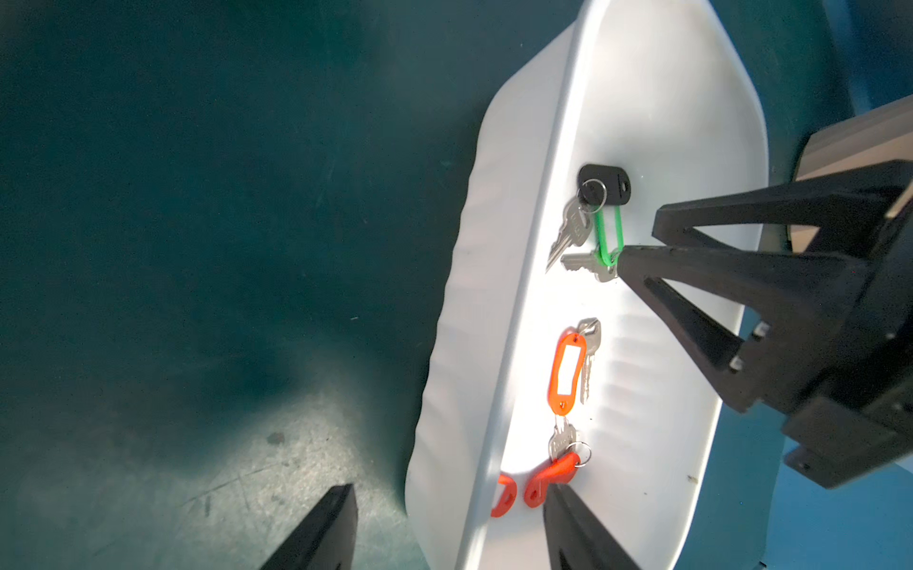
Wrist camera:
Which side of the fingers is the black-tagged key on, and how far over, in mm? 77 to the right
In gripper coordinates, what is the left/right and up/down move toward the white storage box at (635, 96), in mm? 78 to the right / 100 up
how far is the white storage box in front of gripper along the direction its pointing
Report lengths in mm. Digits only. 96
